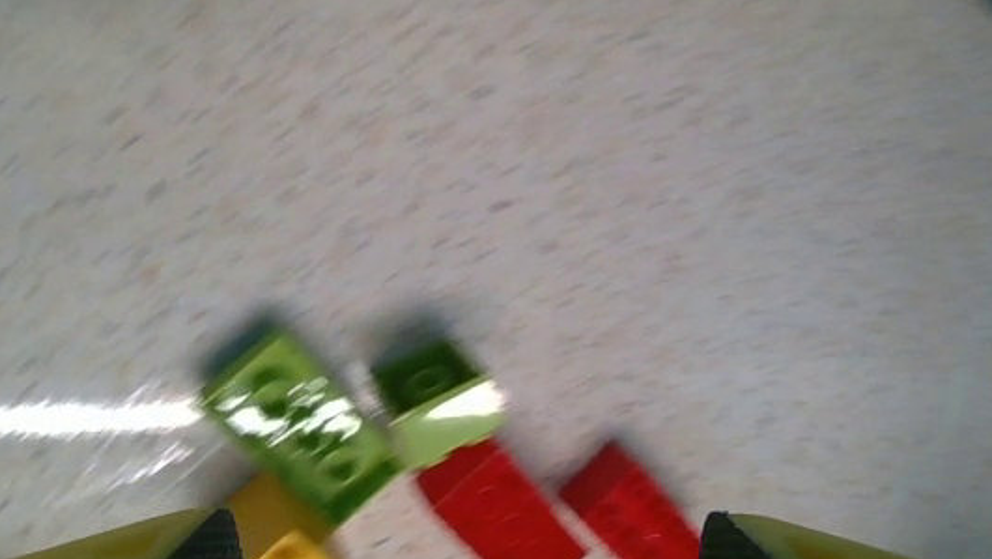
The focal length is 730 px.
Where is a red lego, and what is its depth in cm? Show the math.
Position in the image: (479, 488)
Edge pixels: (469, 545), (533, 484)
Span in pixels = sqrt((533 - 469)**2 + (545 - 484)**2) = 88 px
True span ~ 2.9 cm
Distance = focal length * true span / span in pixels = 730 * 2.9 / 88 = 24.1 cm
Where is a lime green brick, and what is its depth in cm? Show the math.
Position in the image: (279, 404)
Edge pixels: (263, 465), (342, 393)
Span in pixels = sqrt((342 - 263)**2 + (465 - 393)**2) = 107 px
True span ~ 3.2 cm
Distance = focal length * true span / span in pixels = 730 * 3.2 / 107 = 21.8 cm
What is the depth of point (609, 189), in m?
0.252
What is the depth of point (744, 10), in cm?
25.2
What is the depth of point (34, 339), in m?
0.197
